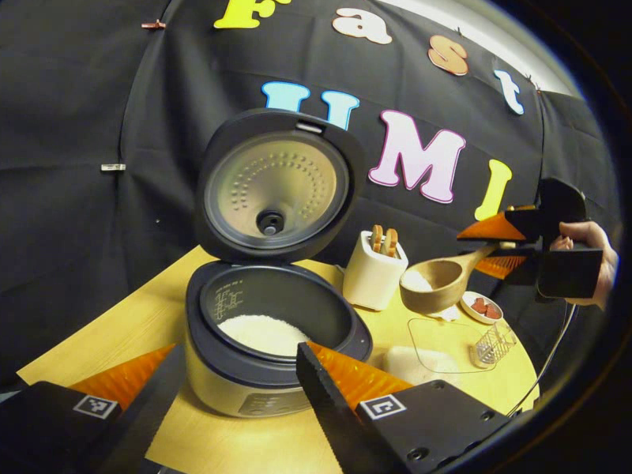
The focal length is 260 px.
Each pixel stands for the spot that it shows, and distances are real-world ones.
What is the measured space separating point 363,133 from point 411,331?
2.321ft

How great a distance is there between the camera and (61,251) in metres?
0.481

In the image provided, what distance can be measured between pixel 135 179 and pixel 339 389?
38.76 inches

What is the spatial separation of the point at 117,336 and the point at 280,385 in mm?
310

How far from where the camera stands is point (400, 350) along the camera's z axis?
464mm

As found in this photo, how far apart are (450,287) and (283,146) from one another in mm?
283

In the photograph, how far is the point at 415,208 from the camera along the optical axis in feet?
2.907

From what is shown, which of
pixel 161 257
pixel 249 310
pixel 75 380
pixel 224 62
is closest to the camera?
pixel 75 380

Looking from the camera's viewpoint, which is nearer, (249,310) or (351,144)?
(351,144)

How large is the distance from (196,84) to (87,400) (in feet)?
3.271

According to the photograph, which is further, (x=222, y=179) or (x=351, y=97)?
(x=351, y=97)

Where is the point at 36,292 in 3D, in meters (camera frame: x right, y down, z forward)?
(-0.799, 0.207, 0.378)

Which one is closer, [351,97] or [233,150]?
[233,150]

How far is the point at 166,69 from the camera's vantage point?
0.644 meters

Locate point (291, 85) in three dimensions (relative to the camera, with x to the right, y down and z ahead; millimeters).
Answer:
(-46, -596, 738)

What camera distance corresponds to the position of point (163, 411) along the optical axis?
0.074 metres

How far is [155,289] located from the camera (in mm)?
462

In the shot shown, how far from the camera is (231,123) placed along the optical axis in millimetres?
237

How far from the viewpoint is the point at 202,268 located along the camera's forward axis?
0.346 m

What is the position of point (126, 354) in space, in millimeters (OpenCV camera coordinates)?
(-278, 218, 271)

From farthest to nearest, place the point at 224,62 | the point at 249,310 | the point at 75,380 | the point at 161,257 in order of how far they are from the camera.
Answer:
the point at 161,257 → the point at 224,62 → the point at 249,310 → the point at 75,380

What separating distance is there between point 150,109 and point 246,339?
941 mm

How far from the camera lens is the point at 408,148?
82.2 centimetres
